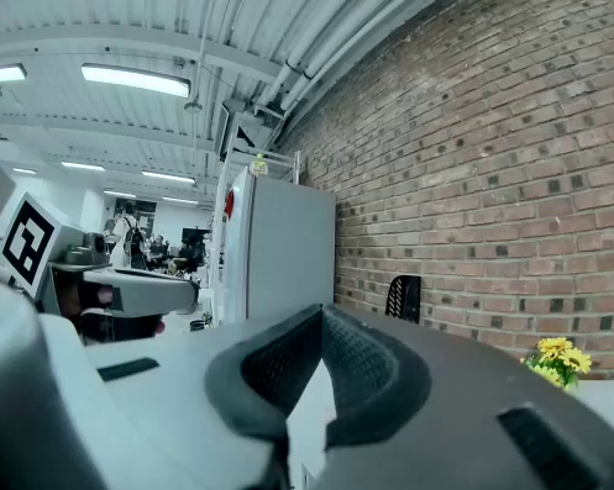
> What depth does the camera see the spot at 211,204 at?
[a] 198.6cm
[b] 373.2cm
b
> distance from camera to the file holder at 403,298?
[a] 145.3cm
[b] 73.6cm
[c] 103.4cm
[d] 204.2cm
b
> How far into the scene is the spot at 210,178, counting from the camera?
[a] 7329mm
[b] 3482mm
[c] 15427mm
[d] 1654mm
b
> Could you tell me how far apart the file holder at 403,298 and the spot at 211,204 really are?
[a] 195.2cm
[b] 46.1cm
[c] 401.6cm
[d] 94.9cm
c
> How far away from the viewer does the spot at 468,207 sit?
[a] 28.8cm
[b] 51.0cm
b
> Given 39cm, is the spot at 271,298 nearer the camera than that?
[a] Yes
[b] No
b
